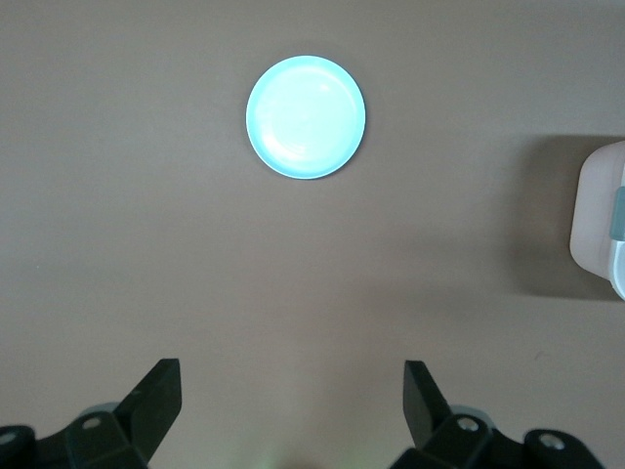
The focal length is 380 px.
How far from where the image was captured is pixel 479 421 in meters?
0.108

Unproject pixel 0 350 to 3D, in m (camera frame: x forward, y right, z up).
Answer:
(0.692, -0.580, -0.205)

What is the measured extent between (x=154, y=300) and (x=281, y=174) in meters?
0.313

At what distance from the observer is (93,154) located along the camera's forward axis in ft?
2.069

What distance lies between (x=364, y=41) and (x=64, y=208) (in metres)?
0.571

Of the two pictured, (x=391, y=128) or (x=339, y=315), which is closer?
(x=391, y=128)

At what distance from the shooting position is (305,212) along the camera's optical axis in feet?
2.040

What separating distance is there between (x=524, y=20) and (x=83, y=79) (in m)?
0.698

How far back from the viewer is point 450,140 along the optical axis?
59.1cm

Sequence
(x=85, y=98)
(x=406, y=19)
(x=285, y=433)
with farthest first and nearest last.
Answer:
(x=285, y=433)
(x=85, y=98)
(x=406, y=19)

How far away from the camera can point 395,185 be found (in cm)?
60.6

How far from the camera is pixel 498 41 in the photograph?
0.567m

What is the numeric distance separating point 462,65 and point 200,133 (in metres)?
0.424

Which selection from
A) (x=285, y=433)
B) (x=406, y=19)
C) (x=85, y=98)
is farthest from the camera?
(x=285, y=433)

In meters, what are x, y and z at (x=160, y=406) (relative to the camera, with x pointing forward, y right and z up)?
(0.132, -0.055, -0.059)

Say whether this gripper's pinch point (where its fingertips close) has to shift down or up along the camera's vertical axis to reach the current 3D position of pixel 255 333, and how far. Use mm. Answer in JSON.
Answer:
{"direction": "down", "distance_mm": 102}

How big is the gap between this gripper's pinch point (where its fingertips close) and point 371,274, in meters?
0.476

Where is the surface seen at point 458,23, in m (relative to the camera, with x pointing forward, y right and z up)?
(0.567, 0.216, 0.325)

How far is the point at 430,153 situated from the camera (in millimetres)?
596

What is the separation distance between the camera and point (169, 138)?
619 mm

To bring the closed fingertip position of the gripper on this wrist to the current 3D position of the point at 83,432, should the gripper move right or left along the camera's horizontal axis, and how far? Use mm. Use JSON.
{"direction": "left", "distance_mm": 52}

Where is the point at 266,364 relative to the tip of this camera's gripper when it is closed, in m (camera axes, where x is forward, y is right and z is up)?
(0.499, -0.077, -0.159)

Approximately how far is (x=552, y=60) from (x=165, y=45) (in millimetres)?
599

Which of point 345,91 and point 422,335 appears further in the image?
point 422,335

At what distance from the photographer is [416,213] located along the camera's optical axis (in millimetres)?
610

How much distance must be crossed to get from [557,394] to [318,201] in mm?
519
